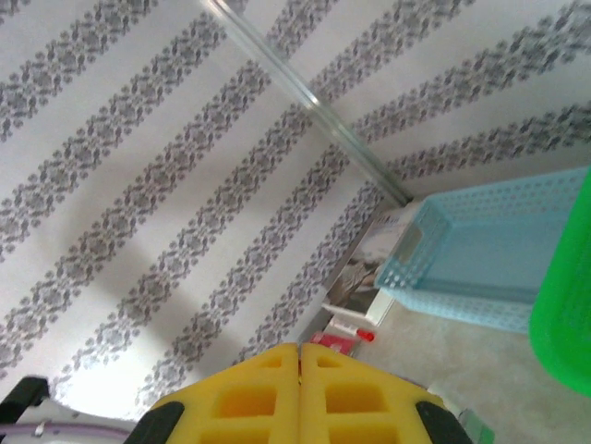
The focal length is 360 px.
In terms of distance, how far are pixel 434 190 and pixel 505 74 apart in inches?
14.30

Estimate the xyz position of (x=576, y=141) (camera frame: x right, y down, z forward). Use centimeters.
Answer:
(42.5, -12.8, 54.3)

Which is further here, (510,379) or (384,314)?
(384,314)

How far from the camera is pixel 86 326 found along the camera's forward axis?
685 mm

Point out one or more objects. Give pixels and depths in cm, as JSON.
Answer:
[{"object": "wall", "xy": [138, 184], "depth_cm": 72.4}]

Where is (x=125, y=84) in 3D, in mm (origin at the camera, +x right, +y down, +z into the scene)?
(-338, -279, 714)

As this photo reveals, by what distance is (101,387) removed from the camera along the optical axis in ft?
2.274

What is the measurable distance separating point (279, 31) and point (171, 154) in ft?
1.113

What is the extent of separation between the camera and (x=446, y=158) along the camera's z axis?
0.753m

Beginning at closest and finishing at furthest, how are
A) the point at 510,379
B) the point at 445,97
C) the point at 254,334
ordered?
the point at 510,379
the point at 445,97
the point at 254,334

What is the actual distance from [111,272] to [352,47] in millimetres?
627

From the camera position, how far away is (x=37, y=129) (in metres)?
0.655

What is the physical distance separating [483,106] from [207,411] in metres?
0.668

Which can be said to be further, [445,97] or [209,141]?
[209,141]

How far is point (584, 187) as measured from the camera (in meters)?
0.401

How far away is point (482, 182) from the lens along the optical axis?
0.742 metres

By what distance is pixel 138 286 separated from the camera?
2.369ft

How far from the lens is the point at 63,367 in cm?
67.0
